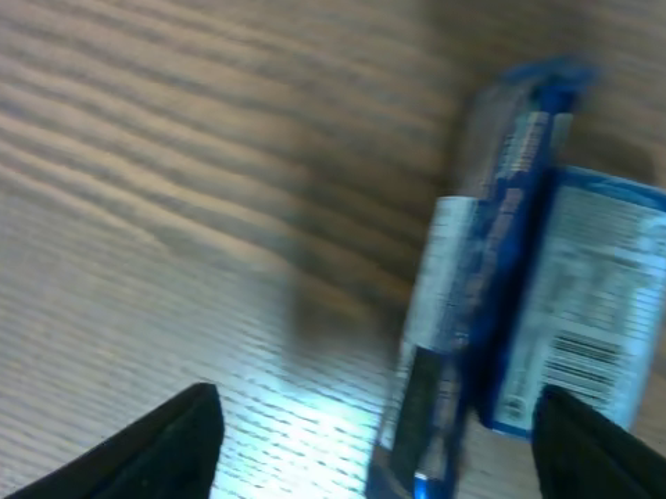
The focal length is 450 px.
The distance from the camera to the spot at pixel <25, 290> is 16.6 cm.
Given the spot at pixel <486, 130> and the spot at pixel <401, 178>, the farther one from the lens is the spot at pixel <401, 178>.
The depth of the spot at pixel <476, 29> is 14.6 cm.
The spot at pixel <58, 262> sits 16.4 cm from the camera.
Measured from the camera, the spot at pixel <282, 340> is 15.3 cm away.
The real-world distance between the spot at pixel <476, 29> and the spot at pixel <401, 178> is approximately 5.6 cm.
